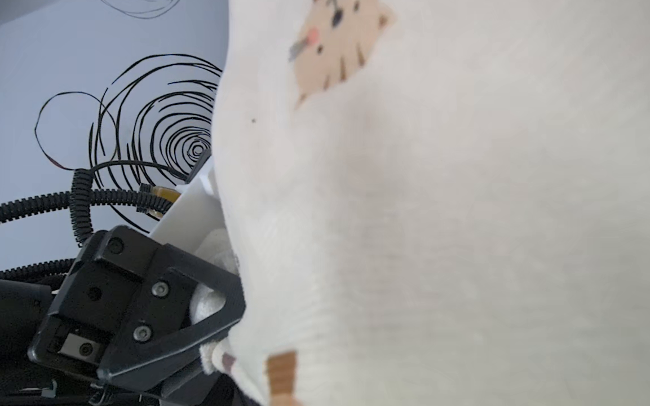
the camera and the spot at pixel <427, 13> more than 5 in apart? No
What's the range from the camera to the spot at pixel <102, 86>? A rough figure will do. 26 in
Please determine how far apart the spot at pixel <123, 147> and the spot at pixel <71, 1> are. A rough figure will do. 8 in
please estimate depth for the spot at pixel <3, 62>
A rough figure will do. 24 in
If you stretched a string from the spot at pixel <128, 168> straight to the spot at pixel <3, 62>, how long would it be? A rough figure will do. 8 in
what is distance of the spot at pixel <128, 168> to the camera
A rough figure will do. 27 in
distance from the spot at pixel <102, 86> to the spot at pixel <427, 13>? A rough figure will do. 29 in
